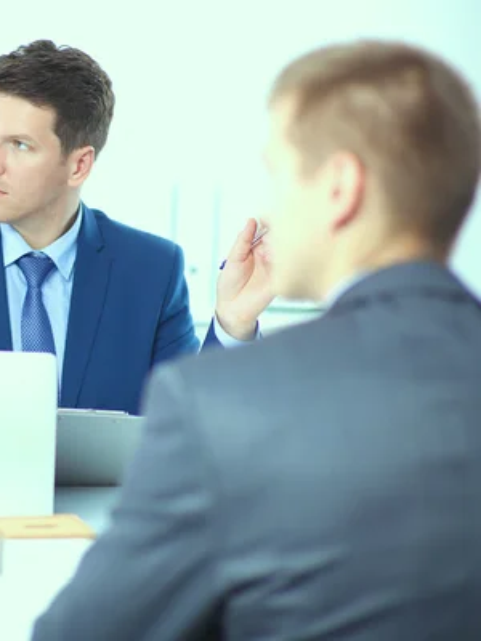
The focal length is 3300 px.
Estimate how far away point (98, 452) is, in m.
4.07
